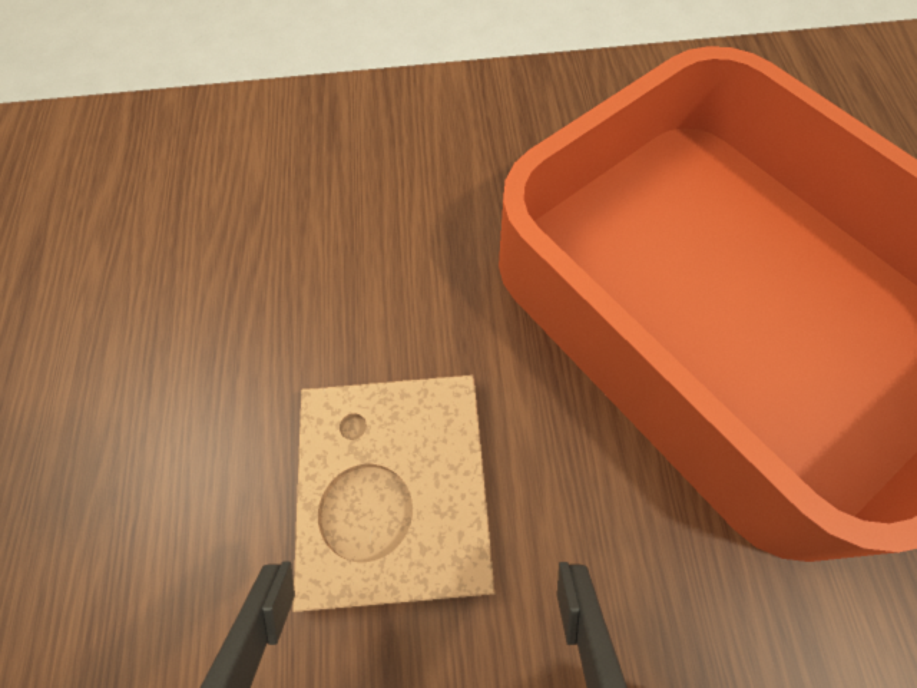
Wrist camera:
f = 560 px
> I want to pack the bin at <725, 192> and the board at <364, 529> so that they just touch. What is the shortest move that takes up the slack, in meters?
0.035
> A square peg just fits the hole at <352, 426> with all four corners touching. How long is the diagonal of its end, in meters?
0.009
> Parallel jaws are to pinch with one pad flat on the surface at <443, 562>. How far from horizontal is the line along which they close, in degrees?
90
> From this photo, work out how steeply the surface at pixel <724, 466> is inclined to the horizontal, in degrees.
90
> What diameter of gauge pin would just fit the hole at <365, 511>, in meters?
0.031
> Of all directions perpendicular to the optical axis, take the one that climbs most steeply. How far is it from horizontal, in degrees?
24
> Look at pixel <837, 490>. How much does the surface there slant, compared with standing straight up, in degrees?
90
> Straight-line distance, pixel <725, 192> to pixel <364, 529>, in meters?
0.196
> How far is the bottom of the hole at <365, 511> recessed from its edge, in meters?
0.005
